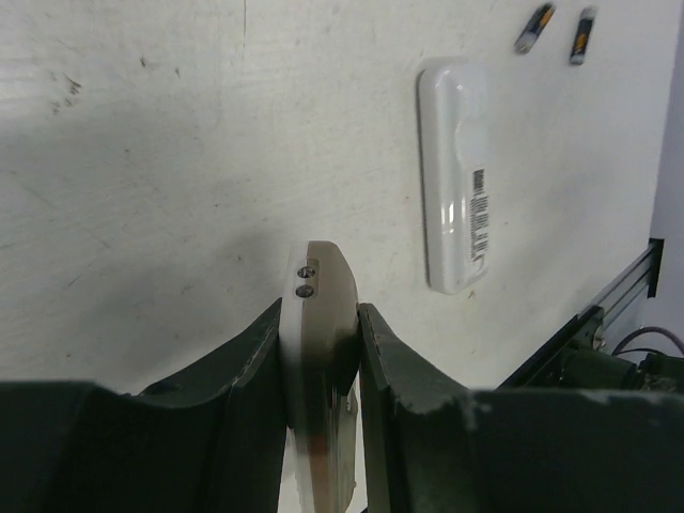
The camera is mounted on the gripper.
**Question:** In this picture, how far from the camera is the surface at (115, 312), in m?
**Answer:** Estimated at 0.151 meters.

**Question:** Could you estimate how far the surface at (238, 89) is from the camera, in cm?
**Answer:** It's about 16.3 centimeters away.

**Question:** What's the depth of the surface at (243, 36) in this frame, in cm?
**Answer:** It's roughly 15.9 centimeters from the lens.

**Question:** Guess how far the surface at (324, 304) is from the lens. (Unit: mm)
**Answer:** About 114 millimeters from the camera.

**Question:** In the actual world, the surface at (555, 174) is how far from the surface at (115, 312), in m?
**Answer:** Looks like 0.341 meters.

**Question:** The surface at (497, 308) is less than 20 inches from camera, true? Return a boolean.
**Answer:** True

